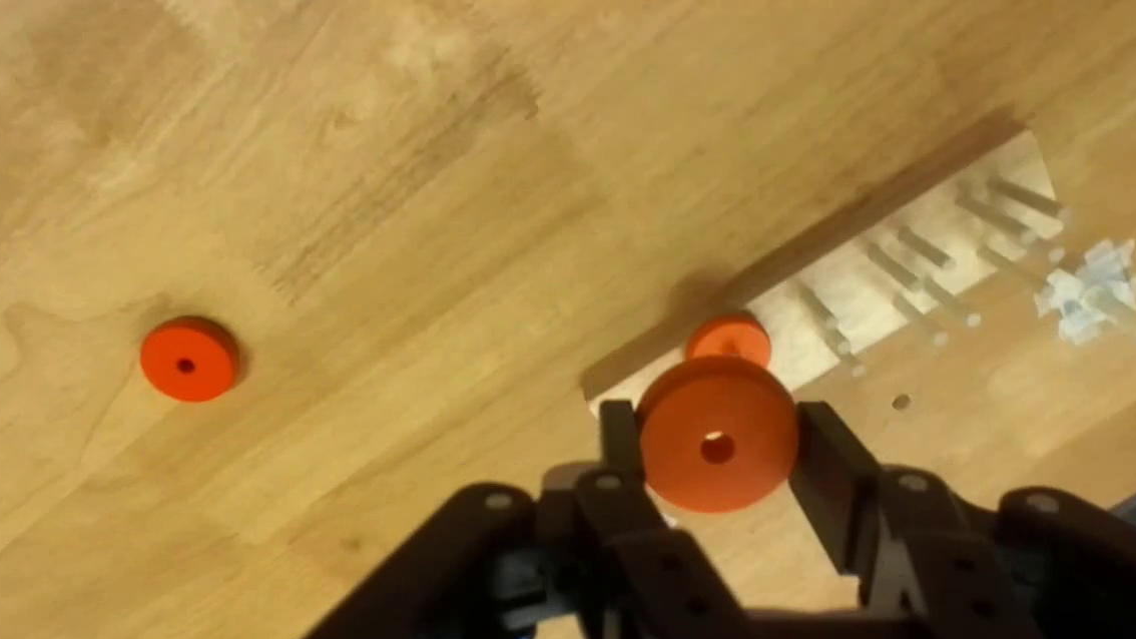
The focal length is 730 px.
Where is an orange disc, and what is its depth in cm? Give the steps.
Pixel: (188, 347)
Edges: (189, 317), (189, 401)
Apparent size = 401 − 317 = 84 px
Real size ≈ 3.6 cm
Distance = focal length × real size ÷ apparent size = 730 × 3.6 ÷ 84 = 31.3 cm
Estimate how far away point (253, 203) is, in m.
0.283
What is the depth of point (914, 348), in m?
0.352
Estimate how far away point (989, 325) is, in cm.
35.0
